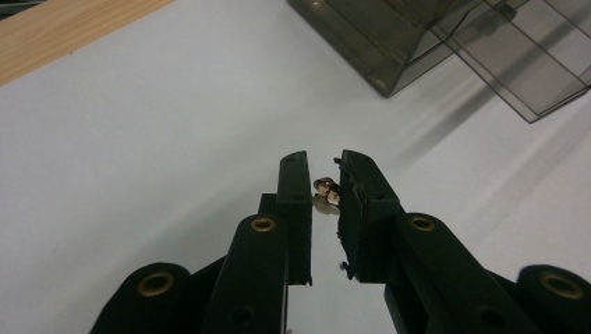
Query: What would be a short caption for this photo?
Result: Black gripper over a white surface
Query: What's the camera depth reading for the point at (x=467, y=226)? Use cm. Number only.
Result: 20.5
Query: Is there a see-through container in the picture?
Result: Yes, there is.
Query: Who's closer to the camera, the point at (x=244, y=230) or the point at (x=528, y=259)?
Result: point at (x=244, y=230)
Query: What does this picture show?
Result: Two black gripper jaws are above a white surface with a small shiny metallic item between them, a tinted transparent container at the upper right and a strip of wood at the upper left.
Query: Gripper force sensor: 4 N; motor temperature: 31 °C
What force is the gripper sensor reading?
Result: The gripper force sensor reads 4 N.
Query: Tell me the distance from the camera to the white table near (x=140, y=173). Use cm. Number only.
Result: 21.2
